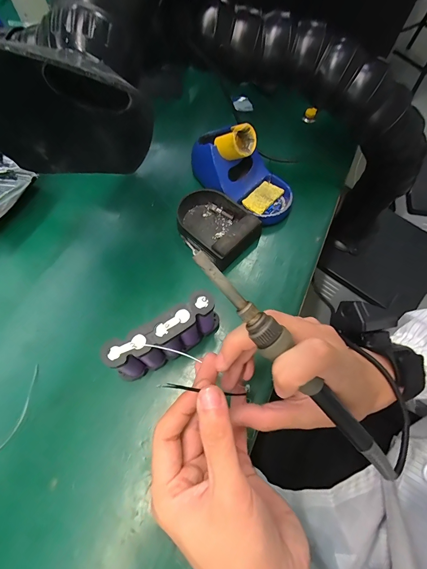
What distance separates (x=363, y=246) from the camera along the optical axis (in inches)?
28.37

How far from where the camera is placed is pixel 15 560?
0.843 feet

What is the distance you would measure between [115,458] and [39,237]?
0.302 meters

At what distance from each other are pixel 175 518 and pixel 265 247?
29.5 cm

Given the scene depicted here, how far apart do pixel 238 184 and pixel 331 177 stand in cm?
14.9

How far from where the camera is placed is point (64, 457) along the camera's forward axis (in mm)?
292

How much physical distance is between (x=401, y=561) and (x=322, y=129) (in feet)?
1.869

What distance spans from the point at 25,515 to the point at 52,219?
1.122ft

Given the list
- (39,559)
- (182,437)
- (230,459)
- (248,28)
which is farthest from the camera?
(248,28)

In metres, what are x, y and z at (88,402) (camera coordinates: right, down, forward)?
(-0.130, 0.123, 0.311)

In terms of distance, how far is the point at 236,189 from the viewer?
0.397m

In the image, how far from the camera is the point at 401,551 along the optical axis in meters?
0.299

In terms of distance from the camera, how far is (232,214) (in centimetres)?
40.1

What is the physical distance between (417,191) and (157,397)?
81.4 centimetres

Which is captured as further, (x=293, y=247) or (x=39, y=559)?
(x=293, y=247)

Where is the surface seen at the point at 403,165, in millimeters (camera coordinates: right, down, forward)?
(285, -179, 450)

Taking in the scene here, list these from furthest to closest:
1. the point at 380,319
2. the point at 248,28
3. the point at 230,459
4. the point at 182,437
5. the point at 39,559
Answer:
the point at 380,319, the point at 248,28, the point at 39,559, the point at 182,437, the point at 230,459

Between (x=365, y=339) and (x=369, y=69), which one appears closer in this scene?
(x=365, y=339)

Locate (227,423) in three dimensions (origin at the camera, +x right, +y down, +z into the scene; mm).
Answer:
(9, 87, 188)

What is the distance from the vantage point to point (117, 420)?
0.305 metres

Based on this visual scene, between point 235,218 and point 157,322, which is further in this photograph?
point 235,218

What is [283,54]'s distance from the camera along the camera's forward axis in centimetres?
34.8

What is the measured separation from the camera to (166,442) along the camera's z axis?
20.1 centimetres
